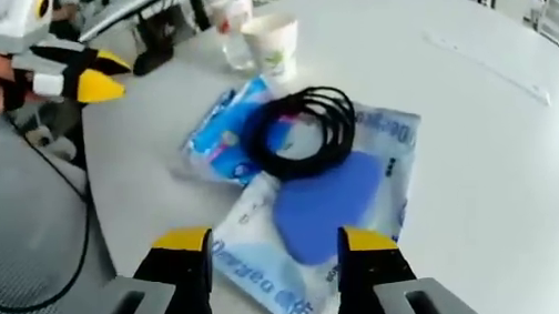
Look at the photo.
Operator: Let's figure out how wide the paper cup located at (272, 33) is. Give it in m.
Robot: 0.060 m
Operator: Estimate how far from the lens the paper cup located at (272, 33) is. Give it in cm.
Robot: 26.3 cm
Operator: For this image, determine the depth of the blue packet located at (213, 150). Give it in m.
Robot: 0.211 m
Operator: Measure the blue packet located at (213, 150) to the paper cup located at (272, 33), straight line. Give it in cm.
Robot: 15.1 cm
